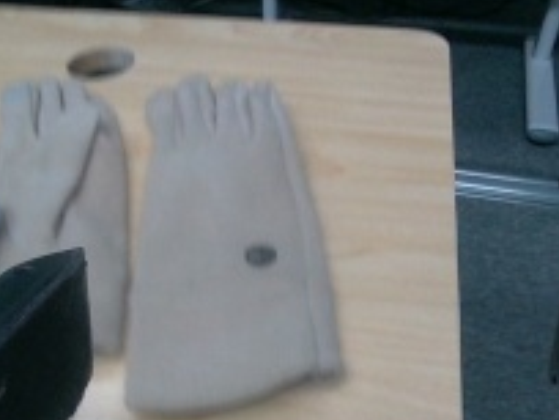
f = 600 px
**Is pixel 83,157 or is pixel 53,284 the farther one from the camera? Tell me briefly.**
Pixel 83,157 is further away.

**Is it pixel 275,1 or pixel 393,141 that's closer to the camera? Tell me briefly.**
Pixel 393,141 is nearer.

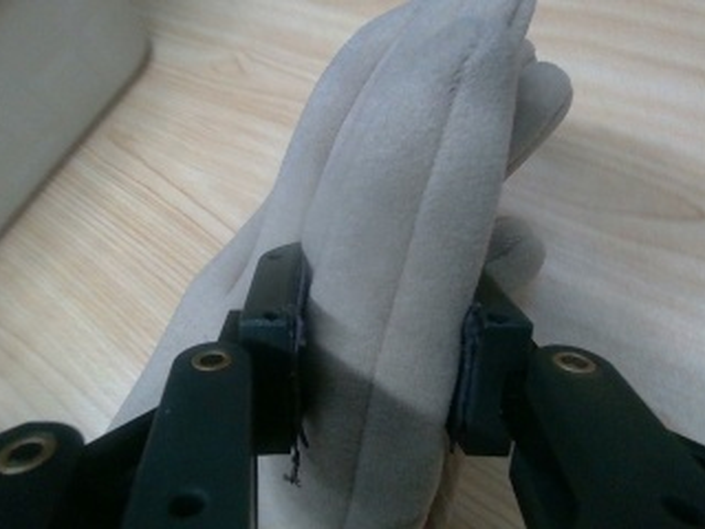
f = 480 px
**Is pixel 278,263 or is pixel 633,406 the farther one from the camera? Tell me briefly.**
Pixel 278,263 is further away.

